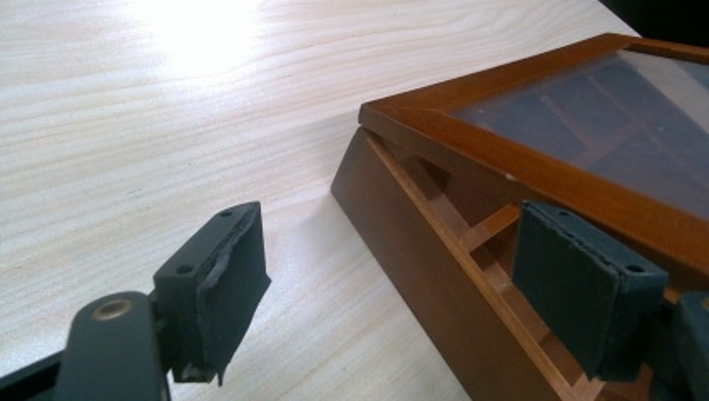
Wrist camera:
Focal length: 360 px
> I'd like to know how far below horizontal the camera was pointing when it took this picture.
54 degrees
